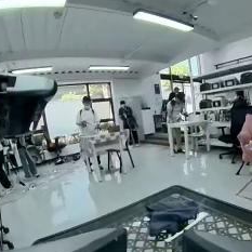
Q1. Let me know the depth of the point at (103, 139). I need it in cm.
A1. The camera sees the point at (103, 139) at a depth of 276.3 cm.

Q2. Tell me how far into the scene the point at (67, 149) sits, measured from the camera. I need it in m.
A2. The distance from the camera to the point at (67, 149) is 5.718 m.

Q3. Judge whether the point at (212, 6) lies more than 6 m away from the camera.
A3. no

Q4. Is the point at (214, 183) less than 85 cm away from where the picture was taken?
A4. no

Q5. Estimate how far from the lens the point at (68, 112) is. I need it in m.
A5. The point at (68, 112) appears at a camera distance of 5.787 m.

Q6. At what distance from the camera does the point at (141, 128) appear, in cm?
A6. The point at (141, 128) is at a depth of 570.1 cm.

